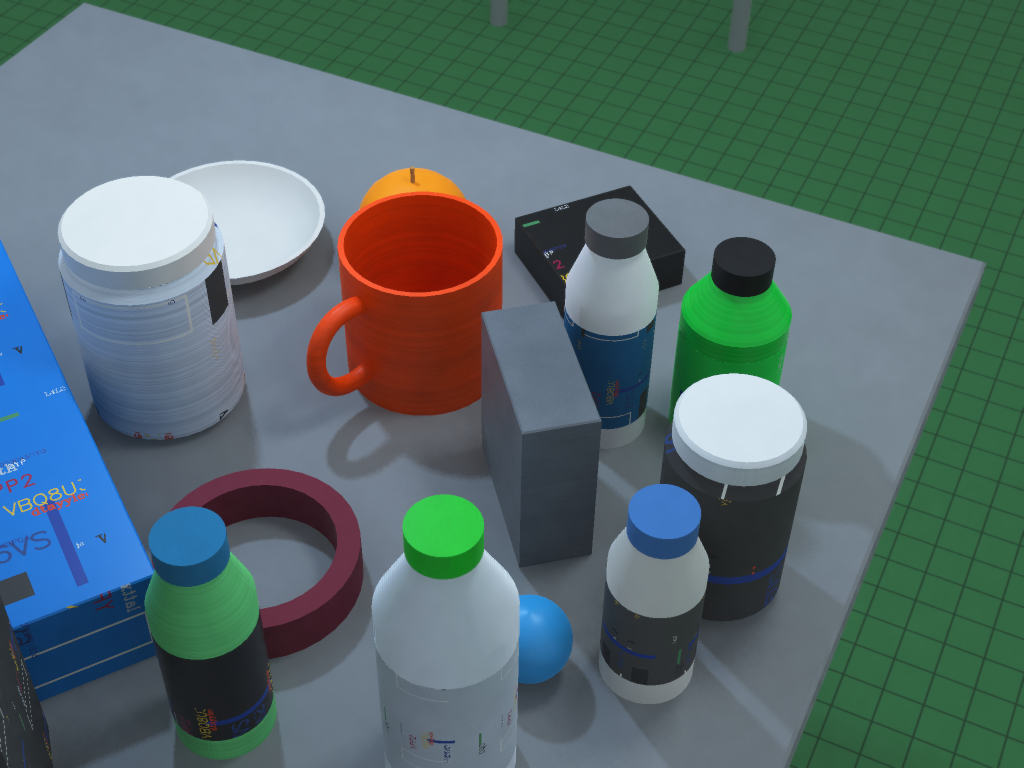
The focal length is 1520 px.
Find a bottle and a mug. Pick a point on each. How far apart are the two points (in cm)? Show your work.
Bottle: pixel (654, 597), depth ~ 63.2 cm
Mug: pixel (412, 330), depth ~ 77.0 cm
Gap across the image ~ 16.0 cm
Depth gap = 77.0 - 63.2 = 13.8 cm
Total distance = sqrt(gap across the image**2 + depth gap**2) = sqrt(16.0**2 + 13.8**2) = 21.1 cm
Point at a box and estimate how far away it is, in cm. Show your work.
Pixel: (539, 433)
Opposite edges: (522, 306), (561, 559)
Apparent span = sqrt((561 - 522)**2 + (559 - 306)**2) = 256 px
Actual span ~ 12.5 cm
Depth = focal length * actual span / apparent span = 1520 * 12.5 / 256 = 74.2 cm
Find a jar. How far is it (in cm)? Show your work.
Pixel: (739, 483)
Opposite edges: (660, 482), (795, 511)
Apparent span = sqrt((795 - 660)**2 + (511 - 482)**2) = 138 px
Actual span ~ 6.1 cm
Depth = focal length * actual span / apparent span = 1520 * 6.1 / 138 = 67.2 cm
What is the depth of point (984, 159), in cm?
217.5
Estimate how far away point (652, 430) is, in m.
0.808
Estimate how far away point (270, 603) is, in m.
0.724
